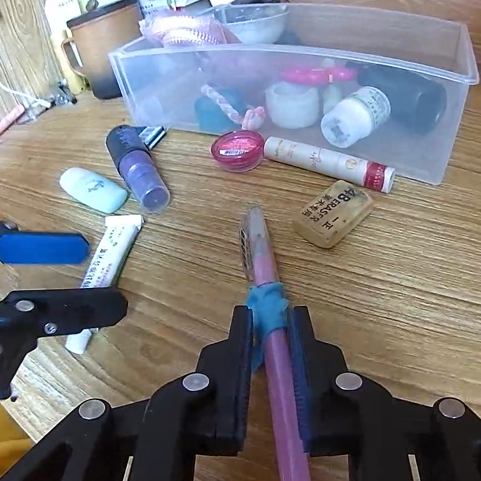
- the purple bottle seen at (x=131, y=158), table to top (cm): 2.7
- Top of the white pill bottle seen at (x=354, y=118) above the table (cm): 5.3
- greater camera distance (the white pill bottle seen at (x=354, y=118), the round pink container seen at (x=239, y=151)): round pink container
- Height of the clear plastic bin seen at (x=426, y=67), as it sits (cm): 7.4
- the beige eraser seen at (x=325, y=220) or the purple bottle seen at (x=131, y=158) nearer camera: beige eraser
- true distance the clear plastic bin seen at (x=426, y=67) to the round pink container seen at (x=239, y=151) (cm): 12.3
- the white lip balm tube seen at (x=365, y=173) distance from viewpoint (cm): 18.0
